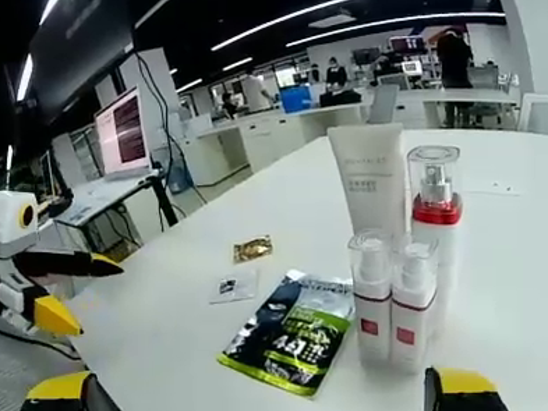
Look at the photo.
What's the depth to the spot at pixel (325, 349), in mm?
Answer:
Maybe 251 mm.
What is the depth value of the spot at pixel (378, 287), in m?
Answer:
Roughly 0.185 m from the viewpoint.
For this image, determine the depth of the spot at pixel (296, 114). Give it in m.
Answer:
About 2.709 m from the camera.
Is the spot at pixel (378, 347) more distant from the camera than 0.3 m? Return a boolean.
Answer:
false
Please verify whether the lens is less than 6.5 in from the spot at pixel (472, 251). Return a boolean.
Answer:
false
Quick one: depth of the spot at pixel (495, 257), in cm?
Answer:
I'd say 29.2 cm.
